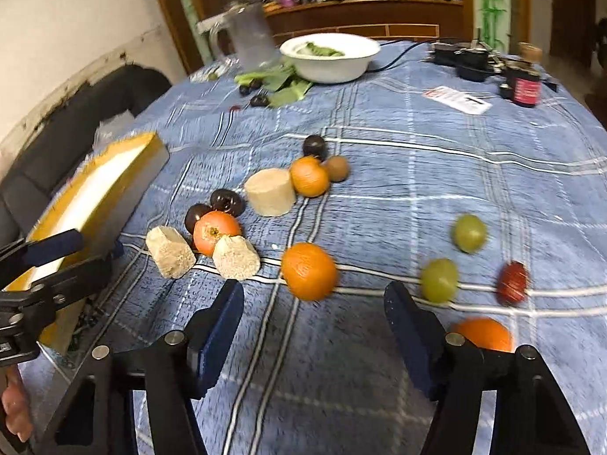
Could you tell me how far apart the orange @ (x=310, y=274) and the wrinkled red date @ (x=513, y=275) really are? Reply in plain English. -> The vector from the orange @ (x=310, y=274) to the wrinkled red date @ (x=513, y=275) has a length of 4.8 in.
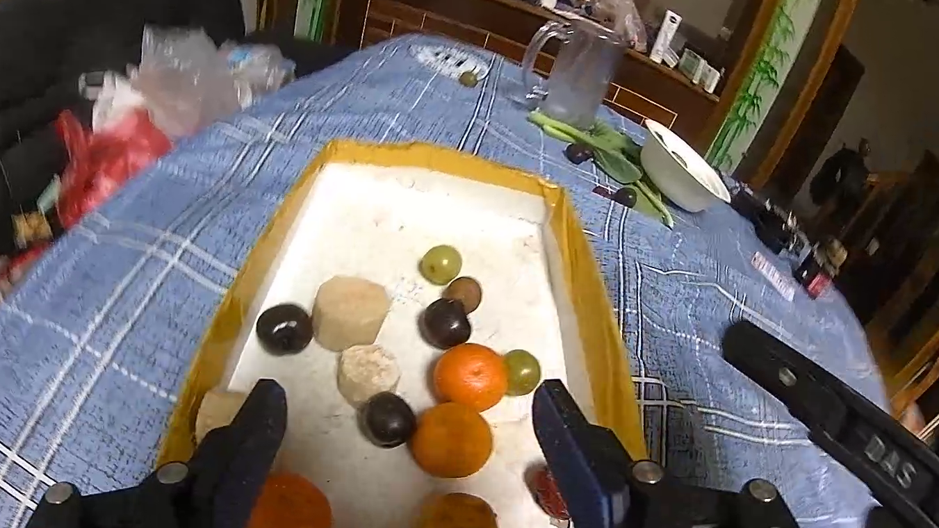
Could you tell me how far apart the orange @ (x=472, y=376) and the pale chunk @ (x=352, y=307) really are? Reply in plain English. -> The vector from the orange @ (x=472, y=376) to the pale chunk @ (x=352, y=307) has a length of 2.6 in.
